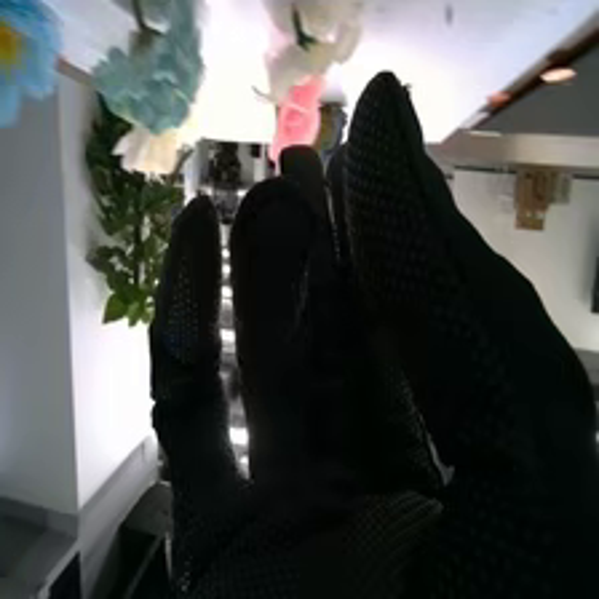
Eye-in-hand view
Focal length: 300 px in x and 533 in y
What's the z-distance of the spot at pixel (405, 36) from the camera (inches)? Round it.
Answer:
6 inches
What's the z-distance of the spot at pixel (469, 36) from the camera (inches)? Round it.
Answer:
6 inches
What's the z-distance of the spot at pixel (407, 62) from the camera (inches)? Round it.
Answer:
7 inches
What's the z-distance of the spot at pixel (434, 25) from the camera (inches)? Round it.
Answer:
6 inches
